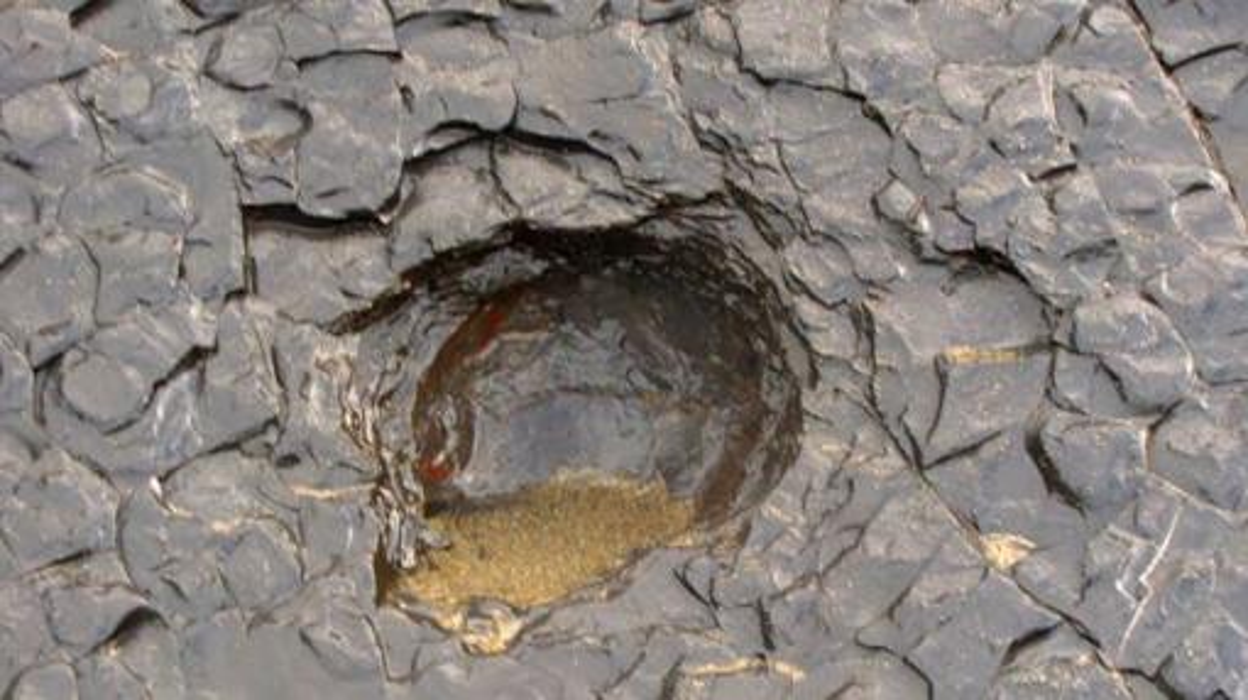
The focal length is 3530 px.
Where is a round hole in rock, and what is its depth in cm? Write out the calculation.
Location: (581, 409)
Opposite edges: (385, 581), (781, 312)
Size in pixels = sqrt((781 - 385)**2 + (581 - 312)**2) = 479 px
Actual size ~ 26.0 cm
Distance = focal length * actual size / size in pixels = 3530 * 26.0 / 479 = 191.6 cm
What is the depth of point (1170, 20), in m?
1.910
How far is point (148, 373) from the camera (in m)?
1.836
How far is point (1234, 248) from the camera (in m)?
1.871
